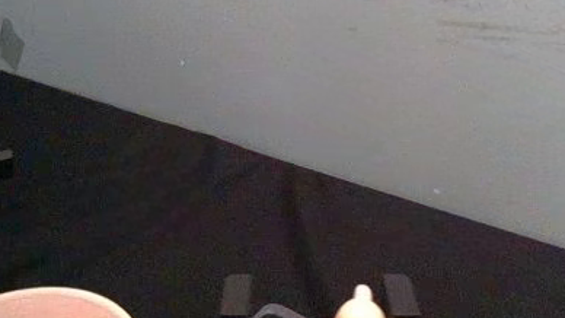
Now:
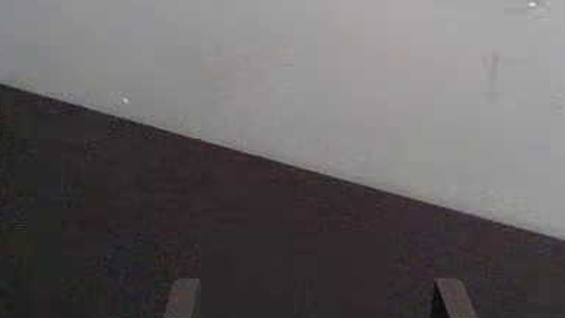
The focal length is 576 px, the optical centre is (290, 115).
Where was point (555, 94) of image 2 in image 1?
out of view
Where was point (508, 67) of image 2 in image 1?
out of view
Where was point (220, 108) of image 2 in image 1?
[533, 202]
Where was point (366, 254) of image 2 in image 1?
out of view
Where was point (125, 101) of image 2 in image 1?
[437, 192]
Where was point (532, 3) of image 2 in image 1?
out of view
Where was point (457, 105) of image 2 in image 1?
out of view
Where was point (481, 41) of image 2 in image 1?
out of view
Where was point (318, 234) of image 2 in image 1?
out of view
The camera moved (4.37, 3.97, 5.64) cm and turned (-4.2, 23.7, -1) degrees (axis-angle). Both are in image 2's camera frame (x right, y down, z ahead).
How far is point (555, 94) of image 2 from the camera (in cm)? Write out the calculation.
Same point in image 1: out of view, so can't triangulate
Depth ~ 36.7 cm
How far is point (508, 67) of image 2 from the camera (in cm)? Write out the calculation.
Same point in image 1: out of view, so can't triangulate
Depth ~ 36.7 cm
